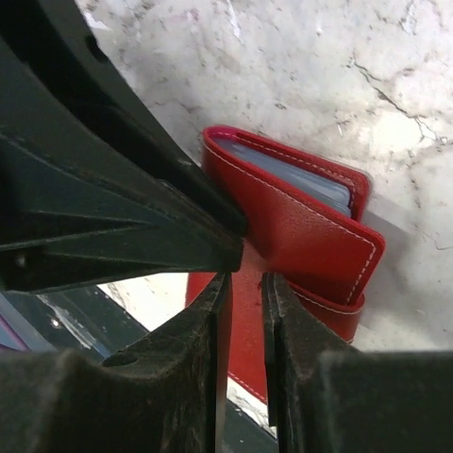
[request] How far are the pincers' tips from the card holder @ (310, 243)? I need it in cm. Number only.
[reply] 2.6
